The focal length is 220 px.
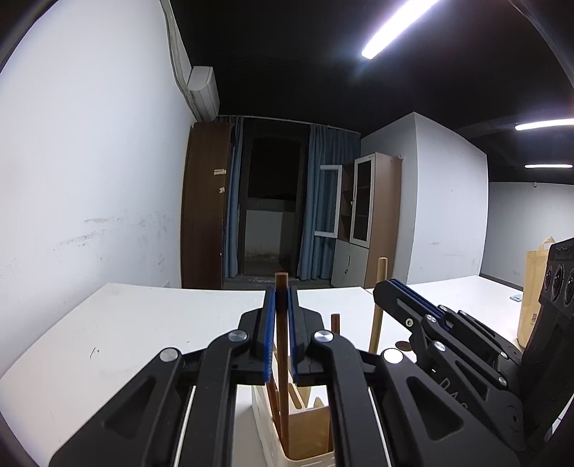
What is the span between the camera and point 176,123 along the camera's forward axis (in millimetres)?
1563

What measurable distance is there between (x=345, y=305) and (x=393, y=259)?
192.7 cm

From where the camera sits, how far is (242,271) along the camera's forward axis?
11.059 ft

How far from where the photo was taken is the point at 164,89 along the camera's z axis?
3.703ft

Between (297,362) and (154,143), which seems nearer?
(297,362)

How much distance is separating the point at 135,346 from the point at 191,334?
160 mm

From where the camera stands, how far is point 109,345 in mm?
367

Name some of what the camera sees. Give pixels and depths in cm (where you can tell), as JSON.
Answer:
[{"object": "yellow bag", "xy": [531, 287]}, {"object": "white worktop", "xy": [144, 323], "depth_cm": 50.4}, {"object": "dark brown stick", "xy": [282, 359], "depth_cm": 10.7}]

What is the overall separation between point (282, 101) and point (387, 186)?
1777 mm

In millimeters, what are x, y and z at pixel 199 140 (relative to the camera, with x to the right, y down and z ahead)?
(-892, -1045, 2037)

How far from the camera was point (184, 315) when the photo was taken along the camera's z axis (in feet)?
1.973

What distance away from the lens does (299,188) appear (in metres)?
3.345

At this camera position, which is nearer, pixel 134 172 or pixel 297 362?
pixel 297 362

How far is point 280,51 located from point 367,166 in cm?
160.3

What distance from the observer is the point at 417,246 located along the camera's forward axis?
211.1 centimetres

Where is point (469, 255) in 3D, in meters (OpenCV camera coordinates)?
(2.545, 0.200, 2.236)

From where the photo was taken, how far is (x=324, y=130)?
3.131 meters

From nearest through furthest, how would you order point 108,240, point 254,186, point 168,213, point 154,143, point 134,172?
point 108,240, point 134,172, point 154,143, point 168,213, point 254,186
